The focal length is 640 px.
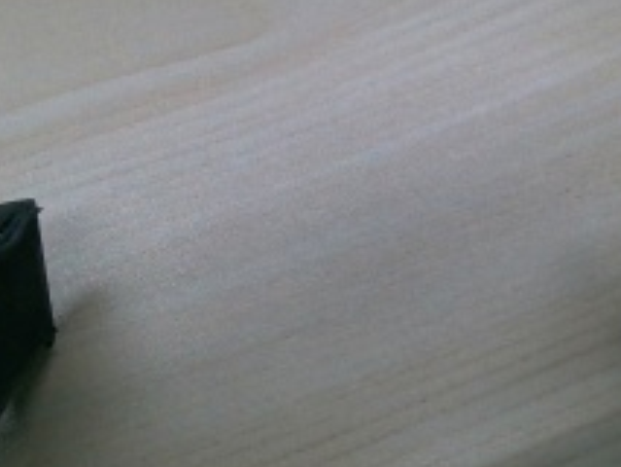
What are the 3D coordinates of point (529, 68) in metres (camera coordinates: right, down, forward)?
(0.042, -0.032, 0.120)

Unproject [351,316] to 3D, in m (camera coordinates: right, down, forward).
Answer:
(0.006, 0.013, 0.101)

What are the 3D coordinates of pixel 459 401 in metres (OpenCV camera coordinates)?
(0.022, 0.025, 0.097)

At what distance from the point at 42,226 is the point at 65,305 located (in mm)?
15

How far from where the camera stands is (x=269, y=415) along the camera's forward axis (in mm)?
95

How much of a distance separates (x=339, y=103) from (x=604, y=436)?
0.226ft

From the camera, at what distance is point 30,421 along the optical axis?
0.10 metres

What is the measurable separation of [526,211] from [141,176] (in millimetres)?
67

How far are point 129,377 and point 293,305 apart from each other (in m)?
0.03

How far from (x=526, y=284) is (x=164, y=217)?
61 mm

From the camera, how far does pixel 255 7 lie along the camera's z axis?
125 millimetres

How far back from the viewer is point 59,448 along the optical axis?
0.09m

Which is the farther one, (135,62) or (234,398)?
(135,62)

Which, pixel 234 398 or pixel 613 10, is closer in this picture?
pixel 234 398

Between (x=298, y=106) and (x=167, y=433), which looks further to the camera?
(x=298, y=106)

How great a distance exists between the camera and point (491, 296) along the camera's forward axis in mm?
103

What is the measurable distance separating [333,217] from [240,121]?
0.03m

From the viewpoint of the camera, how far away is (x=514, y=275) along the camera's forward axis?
4.10 inches

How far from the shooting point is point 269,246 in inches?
4.15

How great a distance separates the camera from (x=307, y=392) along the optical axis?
0.10 m

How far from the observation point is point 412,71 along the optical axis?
11.9 cm
